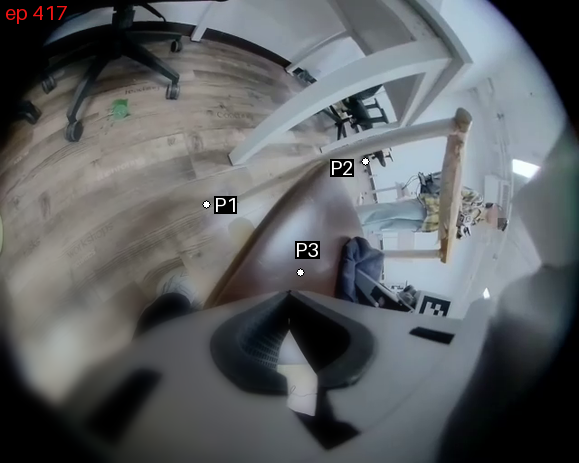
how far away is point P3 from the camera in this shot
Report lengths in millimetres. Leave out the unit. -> 156
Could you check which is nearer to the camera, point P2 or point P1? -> point P1
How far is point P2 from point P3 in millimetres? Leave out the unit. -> 3476
